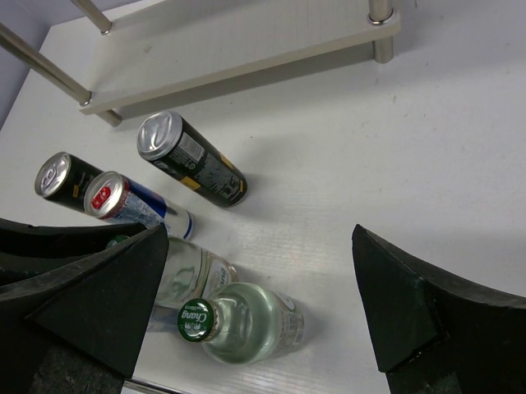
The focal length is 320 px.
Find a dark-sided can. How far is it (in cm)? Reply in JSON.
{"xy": [62, 180], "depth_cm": 34.0}
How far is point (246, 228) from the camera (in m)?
0.407
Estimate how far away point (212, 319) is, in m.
0.202
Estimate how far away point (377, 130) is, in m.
0.390
